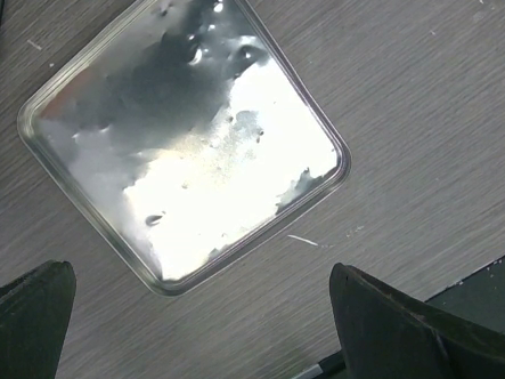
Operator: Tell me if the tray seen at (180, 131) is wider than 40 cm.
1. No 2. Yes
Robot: 1. No
